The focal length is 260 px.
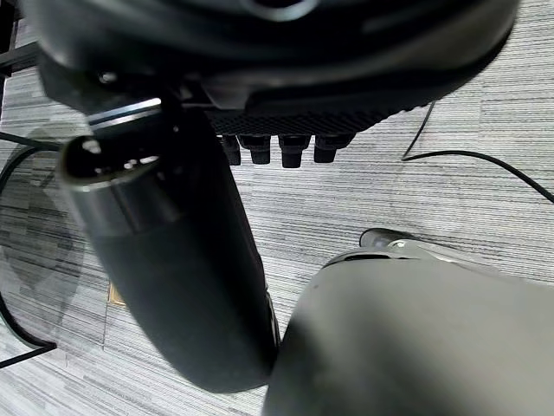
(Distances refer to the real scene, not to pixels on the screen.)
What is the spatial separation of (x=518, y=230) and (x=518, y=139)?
173 millimetres

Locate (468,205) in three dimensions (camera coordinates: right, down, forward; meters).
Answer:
(0.389, -0.021, 0.526)

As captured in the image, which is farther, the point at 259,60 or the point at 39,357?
the point at 39,357

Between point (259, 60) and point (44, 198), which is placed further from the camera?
point (44, 198)

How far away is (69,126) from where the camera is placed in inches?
38.30

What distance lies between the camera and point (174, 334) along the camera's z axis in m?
0.071

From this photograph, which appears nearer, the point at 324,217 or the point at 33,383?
the point at 324,217

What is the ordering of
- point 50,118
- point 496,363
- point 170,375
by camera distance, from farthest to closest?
point 50,118 → point 170,375 → point 496,363

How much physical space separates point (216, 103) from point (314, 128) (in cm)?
3.4

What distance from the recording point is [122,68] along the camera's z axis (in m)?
0.051

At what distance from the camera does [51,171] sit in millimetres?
996

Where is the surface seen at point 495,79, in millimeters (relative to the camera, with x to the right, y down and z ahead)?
(434, -270, 511)

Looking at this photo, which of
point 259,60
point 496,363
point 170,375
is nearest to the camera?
point 259,60

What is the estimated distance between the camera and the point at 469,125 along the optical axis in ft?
1.730

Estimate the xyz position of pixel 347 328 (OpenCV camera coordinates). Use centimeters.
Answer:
(2.8, 4.3, 10.1)

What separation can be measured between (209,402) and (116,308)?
1.349ft

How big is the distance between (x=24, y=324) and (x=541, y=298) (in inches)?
58.81

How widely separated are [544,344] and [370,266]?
2.76 inches

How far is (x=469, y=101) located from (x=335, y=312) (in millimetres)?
622

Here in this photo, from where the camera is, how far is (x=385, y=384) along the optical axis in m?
0.085

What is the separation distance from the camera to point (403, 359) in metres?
0.092

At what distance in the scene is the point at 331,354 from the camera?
0.306 feet

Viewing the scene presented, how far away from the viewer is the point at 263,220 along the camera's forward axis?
2.207ft
